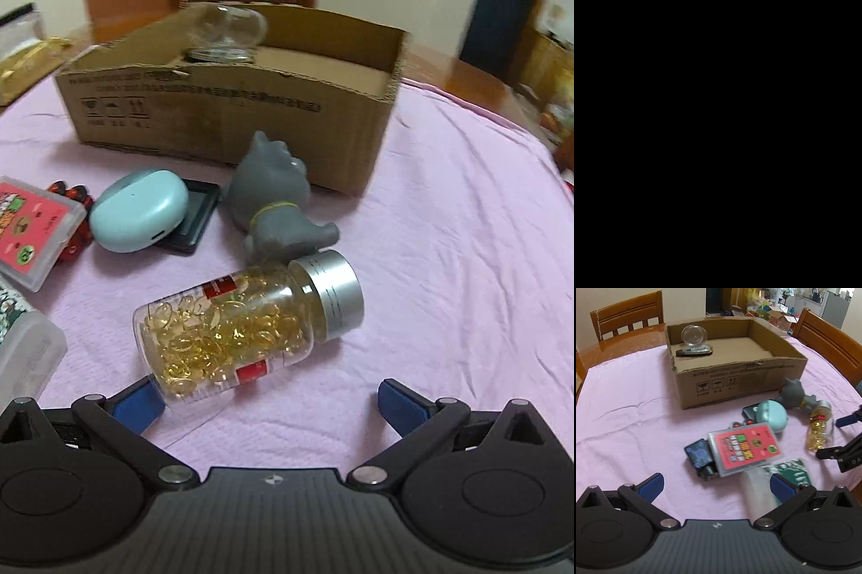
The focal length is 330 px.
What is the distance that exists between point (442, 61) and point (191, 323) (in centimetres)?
59.7

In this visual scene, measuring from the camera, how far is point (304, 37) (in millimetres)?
313

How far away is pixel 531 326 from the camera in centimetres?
17.3

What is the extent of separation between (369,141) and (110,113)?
0.612ft

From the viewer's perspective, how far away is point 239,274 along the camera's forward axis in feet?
0.44

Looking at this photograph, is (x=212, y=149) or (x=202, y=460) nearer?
(x=202, y=460)

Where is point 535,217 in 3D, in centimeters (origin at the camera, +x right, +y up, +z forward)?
(22.1, 6.5, 22.7)

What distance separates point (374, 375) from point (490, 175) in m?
0.22

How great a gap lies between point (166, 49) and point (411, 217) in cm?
31.5

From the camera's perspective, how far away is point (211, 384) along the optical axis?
0.12 m

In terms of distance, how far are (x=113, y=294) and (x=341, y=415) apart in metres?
0.14

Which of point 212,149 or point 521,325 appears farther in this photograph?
point 212,149

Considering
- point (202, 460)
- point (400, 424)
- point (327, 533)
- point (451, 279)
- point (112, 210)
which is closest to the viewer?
point (327, 533)

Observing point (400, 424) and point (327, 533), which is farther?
point (400, 424)

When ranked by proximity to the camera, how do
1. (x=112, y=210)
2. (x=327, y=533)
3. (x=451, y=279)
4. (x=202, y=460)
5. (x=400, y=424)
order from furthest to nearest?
(x=451, y=279), (x=112, y=210), (x=202, y=460), (x=400, y=424), (x=327, y=533)

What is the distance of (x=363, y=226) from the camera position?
0.20 metres

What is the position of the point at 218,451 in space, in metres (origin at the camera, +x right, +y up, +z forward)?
(-0.031, -0.074, 0.133)

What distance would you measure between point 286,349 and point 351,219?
4.31 inches

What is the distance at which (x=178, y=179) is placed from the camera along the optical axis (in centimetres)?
17.6

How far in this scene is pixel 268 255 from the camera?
147mm

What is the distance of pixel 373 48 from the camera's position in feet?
0.98

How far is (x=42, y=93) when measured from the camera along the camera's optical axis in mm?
301

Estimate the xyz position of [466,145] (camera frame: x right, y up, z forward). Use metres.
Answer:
(0.177, 0.140, 0.267)
